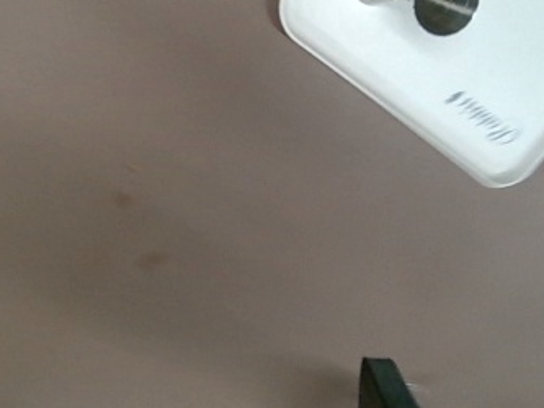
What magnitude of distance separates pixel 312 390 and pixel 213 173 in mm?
282

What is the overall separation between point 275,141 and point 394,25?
0.465ft

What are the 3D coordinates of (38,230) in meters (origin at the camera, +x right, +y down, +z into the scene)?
(-0.205, 0.024, 0.541)

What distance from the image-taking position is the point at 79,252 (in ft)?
1.84

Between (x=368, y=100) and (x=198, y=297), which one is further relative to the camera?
(x=198, y=297)

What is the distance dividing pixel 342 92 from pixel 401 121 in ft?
0.22

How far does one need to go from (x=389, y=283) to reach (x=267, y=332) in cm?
13.4

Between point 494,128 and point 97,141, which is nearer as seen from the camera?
point 97,141

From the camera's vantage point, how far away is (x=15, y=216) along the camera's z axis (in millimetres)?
530

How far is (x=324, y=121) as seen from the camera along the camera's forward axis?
0.57 meters

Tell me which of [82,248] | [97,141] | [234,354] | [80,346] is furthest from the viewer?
[234,354]

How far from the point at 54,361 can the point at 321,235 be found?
0.928 ft

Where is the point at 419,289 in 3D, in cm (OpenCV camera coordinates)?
(15.0, 8.7, 67.7)

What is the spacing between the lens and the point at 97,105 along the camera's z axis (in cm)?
50.7

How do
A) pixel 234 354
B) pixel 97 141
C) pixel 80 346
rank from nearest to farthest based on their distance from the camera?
pixel 97 141, pixel 80 346, pixel 234 354

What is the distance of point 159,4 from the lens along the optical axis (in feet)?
1.59

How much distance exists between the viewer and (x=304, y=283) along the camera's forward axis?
0.64m

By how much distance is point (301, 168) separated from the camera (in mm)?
581

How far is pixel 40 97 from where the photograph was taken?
492 mm

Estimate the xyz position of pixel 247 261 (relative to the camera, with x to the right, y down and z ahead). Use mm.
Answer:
(-25, 54, 610)

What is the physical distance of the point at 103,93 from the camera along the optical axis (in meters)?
0.50

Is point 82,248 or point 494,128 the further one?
point 494,128

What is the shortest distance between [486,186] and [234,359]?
11.97 inches
